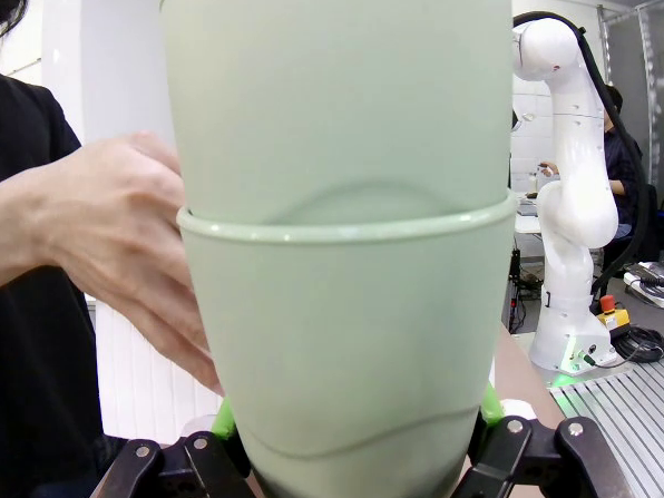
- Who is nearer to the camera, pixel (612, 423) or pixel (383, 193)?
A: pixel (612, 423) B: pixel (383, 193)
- B
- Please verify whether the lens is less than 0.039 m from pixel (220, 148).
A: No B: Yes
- A
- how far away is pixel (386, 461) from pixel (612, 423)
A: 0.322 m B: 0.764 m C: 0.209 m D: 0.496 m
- B
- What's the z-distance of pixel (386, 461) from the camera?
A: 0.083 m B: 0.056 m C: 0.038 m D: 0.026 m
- A
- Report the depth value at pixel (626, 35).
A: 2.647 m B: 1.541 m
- A
